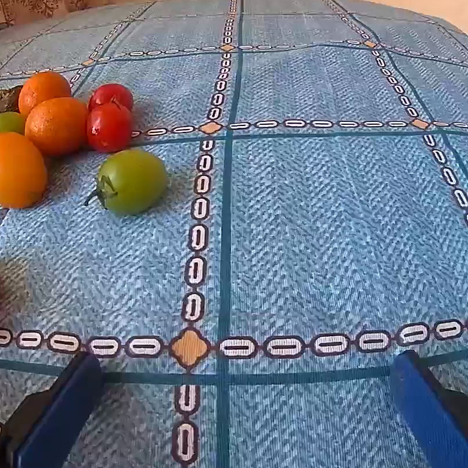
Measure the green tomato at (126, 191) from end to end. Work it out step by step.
Physical span ≈ 2.9 cm
Endpoints: (118, 214), (143, 150)
Apparent span = √((143 - 118)² + (214 - 150)²) = 69 px
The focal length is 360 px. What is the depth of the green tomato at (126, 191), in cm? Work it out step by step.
Distance = focal length · physical span / apparent span = 360 · 2.9 / 69 = 15.1 cm
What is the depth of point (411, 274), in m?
0.130
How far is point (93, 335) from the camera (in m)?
0.119
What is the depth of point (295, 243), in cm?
14.4
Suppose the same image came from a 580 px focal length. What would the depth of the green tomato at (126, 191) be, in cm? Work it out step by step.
Distance = focal length · physical span / apparent span = 580 · 2.9 / 69 = 24.4 cm
